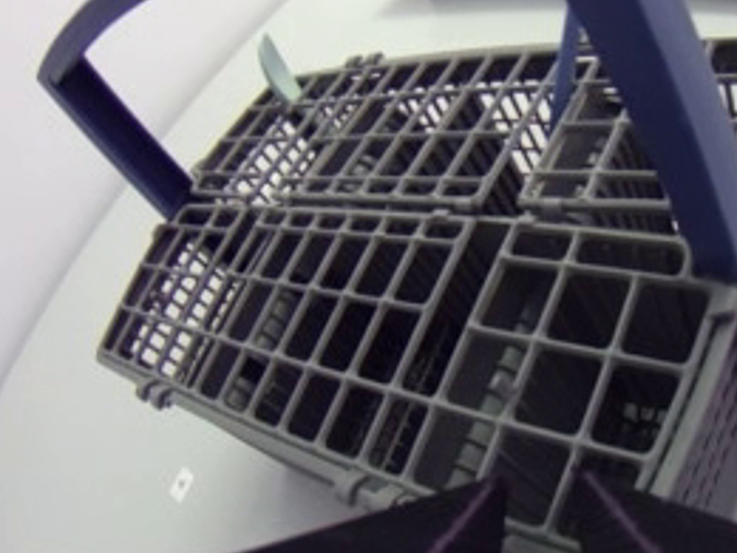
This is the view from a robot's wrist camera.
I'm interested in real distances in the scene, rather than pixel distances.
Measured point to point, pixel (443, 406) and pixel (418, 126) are 10.9 centimetres apart.
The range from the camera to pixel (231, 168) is 26.4 centimetres.
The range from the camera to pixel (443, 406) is 13.6 centimetres.
